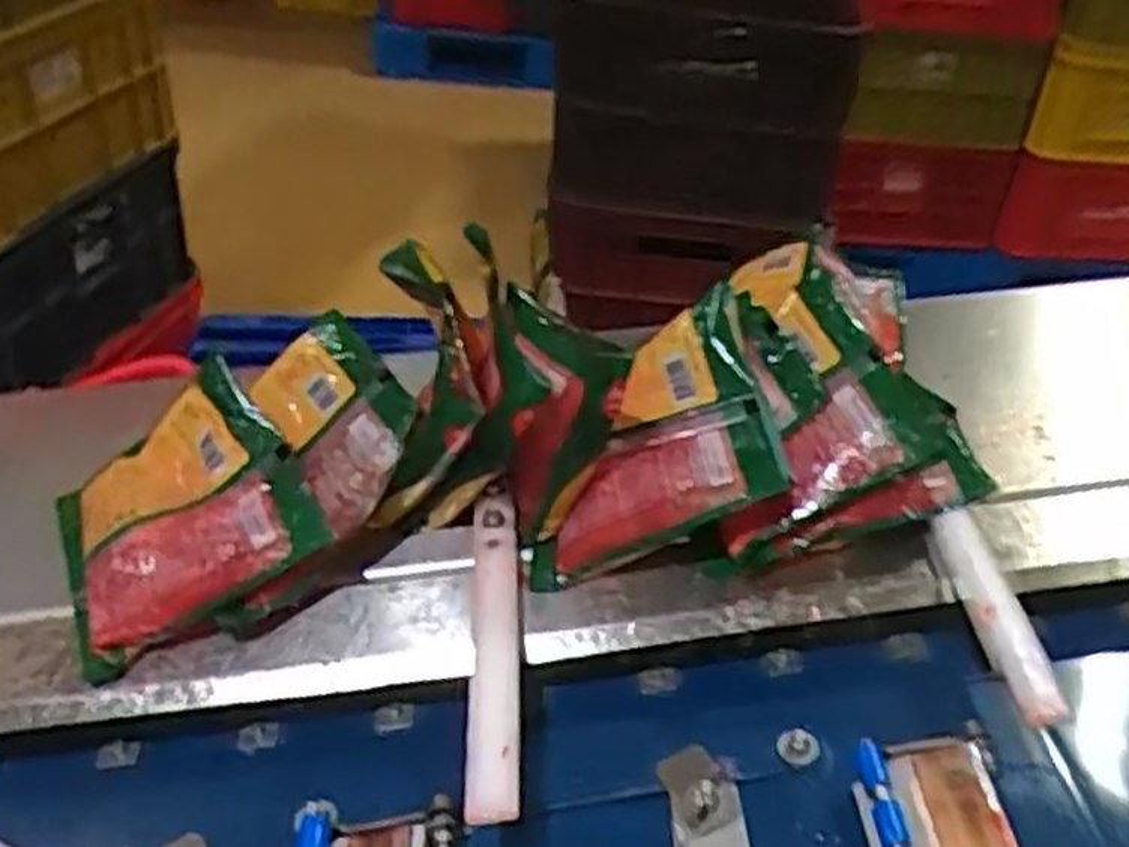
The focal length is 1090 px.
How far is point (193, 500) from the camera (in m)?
0.526
